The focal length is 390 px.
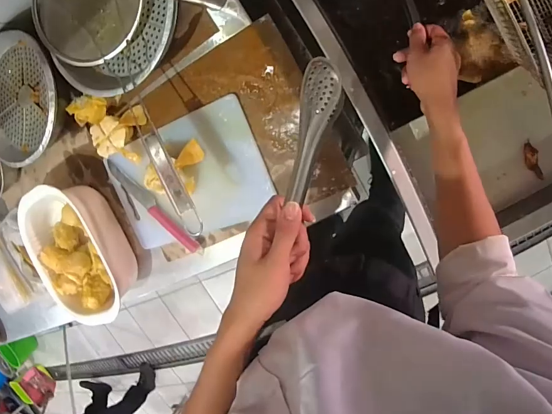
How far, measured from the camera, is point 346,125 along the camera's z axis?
87.5 cm

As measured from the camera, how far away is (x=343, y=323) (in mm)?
350

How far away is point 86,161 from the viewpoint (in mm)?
676

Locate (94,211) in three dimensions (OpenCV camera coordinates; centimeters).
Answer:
(-32.1, 1.4, 62.9)

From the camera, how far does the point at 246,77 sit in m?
0.542

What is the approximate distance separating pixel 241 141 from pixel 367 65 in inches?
9.84

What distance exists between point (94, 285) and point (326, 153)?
0.503 meters

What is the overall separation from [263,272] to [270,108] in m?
0.267

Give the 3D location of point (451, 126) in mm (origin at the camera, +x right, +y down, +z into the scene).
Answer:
(212, -92, 420)

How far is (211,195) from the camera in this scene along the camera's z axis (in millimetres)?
606

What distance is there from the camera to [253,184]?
591 millimetres

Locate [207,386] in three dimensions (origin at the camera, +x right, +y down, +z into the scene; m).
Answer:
(-0.074, 0.202, 0.394)

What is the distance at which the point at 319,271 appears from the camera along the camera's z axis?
0.557 m

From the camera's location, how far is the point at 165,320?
1925 millimetres

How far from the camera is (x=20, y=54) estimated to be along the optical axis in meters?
0.574
